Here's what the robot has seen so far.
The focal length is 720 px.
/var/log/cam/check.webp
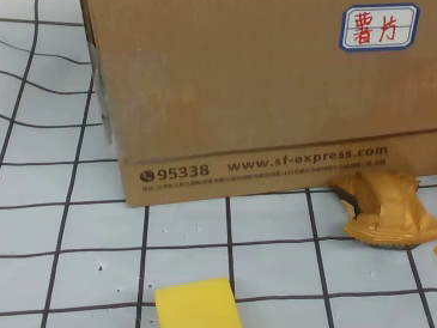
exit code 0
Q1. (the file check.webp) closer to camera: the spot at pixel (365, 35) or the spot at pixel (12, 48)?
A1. The spot at pixel (365, 35)

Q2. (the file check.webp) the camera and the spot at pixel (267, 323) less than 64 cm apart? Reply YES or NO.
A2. YES

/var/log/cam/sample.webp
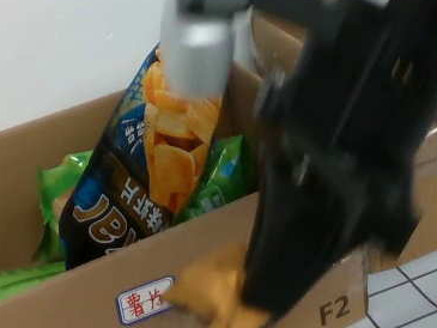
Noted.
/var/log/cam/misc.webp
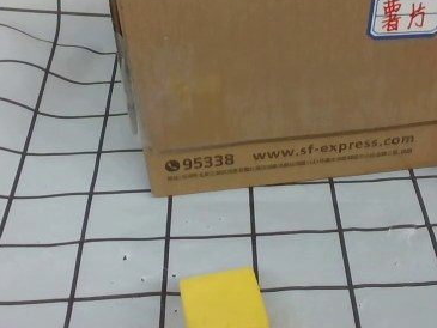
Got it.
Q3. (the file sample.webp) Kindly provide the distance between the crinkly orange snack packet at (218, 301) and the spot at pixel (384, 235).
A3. 8.5 cm

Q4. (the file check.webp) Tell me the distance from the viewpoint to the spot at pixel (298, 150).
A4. 41.5 cm

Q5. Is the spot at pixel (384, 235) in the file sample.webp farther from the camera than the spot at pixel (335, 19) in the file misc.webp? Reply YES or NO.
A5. NO

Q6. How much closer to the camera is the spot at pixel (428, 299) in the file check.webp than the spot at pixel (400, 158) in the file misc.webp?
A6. 5.9 cm

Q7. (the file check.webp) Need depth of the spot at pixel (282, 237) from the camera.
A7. 41.0 cm

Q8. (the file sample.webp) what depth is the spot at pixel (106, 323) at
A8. 43.7 cm

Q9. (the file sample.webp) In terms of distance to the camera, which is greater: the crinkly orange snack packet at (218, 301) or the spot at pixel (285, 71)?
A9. The spot at pixel (285, 71)

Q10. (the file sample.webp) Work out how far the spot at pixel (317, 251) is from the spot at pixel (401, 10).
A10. 10.2 cm

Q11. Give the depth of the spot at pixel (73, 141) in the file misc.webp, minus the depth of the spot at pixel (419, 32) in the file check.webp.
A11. 11.2 cm

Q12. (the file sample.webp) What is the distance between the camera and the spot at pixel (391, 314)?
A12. 55.1 cm

